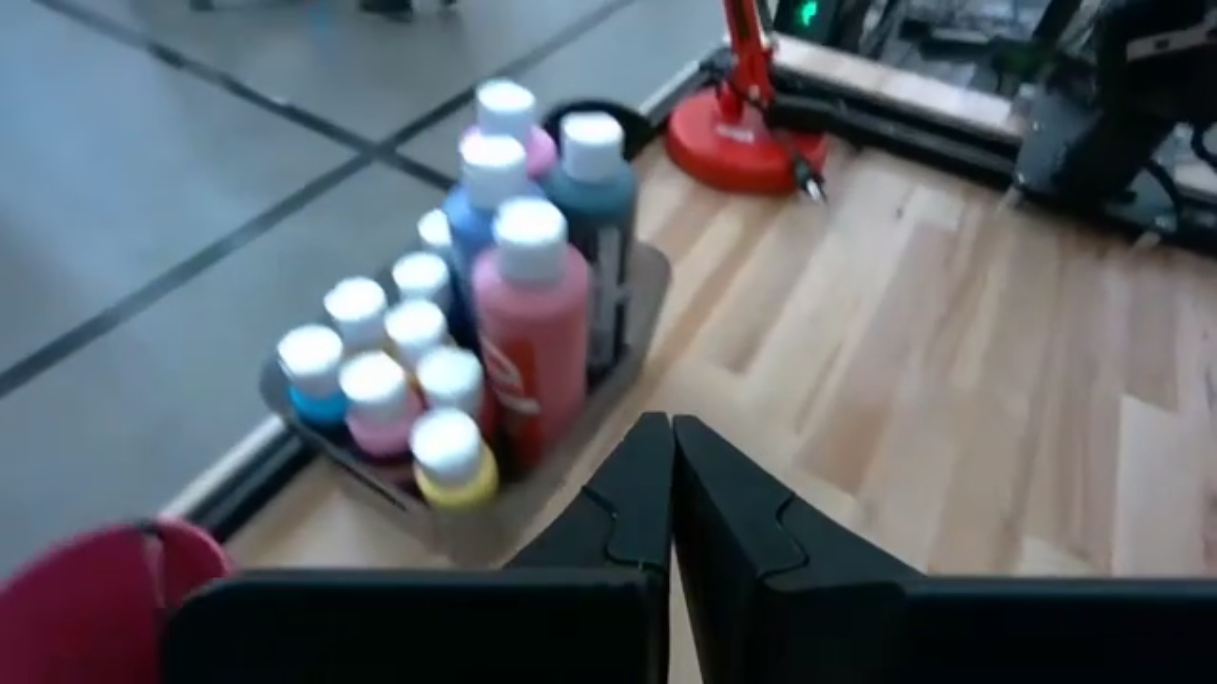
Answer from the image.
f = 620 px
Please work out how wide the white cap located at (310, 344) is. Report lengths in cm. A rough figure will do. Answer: 3 cm
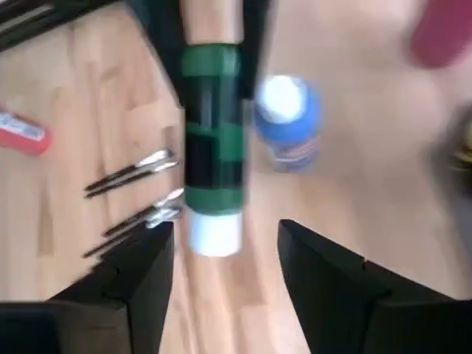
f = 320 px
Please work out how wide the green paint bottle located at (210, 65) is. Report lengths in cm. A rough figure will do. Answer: 3 cm
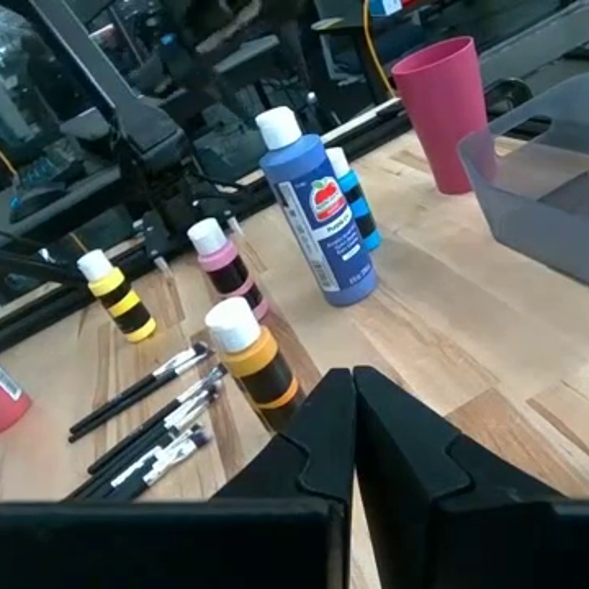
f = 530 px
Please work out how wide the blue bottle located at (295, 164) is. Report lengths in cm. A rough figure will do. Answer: 5 cm
